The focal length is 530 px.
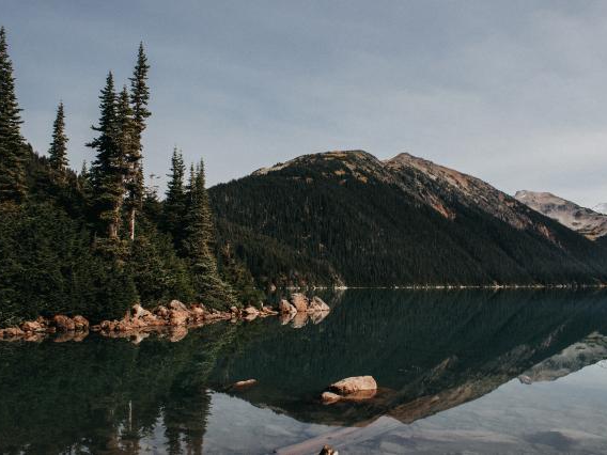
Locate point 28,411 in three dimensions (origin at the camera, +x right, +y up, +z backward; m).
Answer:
(-12.94, -8.67, -25.09)

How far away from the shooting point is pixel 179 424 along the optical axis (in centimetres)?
2342

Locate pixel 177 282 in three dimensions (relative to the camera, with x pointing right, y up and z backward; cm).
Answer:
(-1654, -726, -7005)

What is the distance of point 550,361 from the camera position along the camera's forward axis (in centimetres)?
4917

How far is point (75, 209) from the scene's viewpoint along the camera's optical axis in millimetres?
65469

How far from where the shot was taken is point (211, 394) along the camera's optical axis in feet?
100

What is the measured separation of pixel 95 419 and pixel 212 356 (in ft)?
68.2

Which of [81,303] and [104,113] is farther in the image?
[104,113]

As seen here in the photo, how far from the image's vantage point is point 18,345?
45065mm

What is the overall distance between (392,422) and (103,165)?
54.4 m

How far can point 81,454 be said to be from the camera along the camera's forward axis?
18.8m

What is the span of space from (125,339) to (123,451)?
35.1 m

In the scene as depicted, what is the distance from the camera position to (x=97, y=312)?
58515 millimetres

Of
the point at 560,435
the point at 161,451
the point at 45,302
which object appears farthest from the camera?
the point at 45,302

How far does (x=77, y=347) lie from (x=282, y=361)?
1756 cm

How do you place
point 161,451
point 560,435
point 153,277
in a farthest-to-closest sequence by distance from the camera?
point 153,277 > point 560,435 > point 161,451

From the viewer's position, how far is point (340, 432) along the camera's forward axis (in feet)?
76.6

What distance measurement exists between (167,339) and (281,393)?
25.3 m

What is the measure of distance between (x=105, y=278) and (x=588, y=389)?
46868mm

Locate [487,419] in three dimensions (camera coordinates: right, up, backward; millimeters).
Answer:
(9505, -9891, -27163)

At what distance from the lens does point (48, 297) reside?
5400 centimetres

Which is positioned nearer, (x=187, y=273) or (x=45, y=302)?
(x=45, y=302)

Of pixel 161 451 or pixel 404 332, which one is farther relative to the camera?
pixel 404 332
